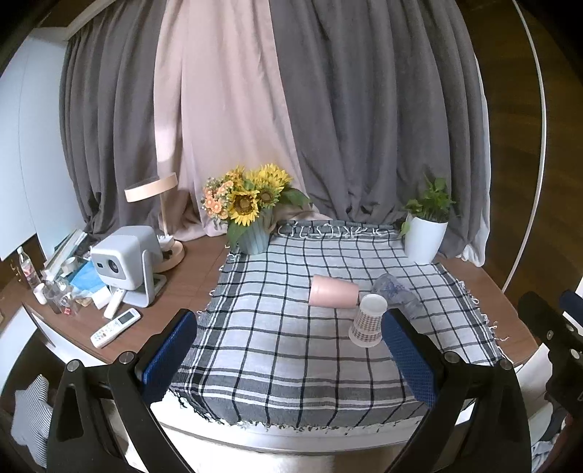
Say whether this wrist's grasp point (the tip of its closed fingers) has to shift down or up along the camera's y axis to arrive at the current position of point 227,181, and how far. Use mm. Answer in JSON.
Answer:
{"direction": "up", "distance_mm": 210}

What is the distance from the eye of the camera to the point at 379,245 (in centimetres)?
74.5

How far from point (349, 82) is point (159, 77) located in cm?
63.8

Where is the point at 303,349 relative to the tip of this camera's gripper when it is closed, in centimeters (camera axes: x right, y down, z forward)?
(3.0, 16.7, 27.5)

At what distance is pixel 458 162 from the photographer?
20.59 inches

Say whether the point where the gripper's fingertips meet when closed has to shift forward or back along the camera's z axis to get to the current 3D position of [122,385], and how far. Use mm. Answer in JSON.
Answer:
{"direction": "back", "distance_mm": 81}

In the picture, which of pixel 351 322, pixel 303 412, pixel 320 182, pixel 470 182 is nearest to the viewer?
pixel 303 412

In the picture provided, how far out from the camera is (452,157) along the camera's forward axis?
54.1 cm

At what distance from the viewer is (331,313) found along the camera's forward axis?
48.6 cm

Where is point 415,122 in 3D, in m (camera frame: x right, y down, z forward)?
(0.413, -0.407, 0.561)

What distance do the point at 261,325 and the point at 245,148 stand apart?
55.5cm

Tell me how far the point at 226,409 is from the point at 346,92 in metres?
0.843

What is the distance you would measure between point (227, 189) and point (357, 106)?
1.562ft

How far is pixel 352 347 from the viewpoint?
1.315 ft

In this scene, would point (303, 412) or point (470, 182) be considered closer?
point (303, 412)

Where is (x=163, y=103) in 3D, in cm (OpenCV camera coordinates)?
(-43.7, -50.1, 56.7)

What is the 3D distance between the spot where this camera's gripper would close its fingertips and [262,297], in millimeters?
424

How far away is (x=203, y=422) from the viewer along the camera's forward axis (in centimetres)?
31.0

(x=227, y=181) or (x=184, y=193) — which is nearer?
(x=227, y=181)

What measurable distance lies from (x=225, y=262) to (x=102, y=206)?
27.33 inches

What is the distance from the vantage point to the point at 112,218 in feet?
2.724

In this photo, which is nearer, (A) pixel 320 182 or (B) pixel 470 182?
(B) pixel 470 182

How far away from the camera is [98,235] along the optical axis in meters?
0.823

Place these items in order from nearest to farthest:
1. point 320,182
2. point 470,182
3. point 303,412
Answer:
point 303,412
point 470,182
point 320,182

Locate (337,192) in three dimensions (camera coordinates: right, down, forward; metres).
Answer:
(0.166, -0.187, 0.741)

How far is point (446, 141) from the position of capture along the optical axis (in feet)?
1.721

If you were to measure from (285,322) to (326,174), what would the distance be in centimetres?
49.4
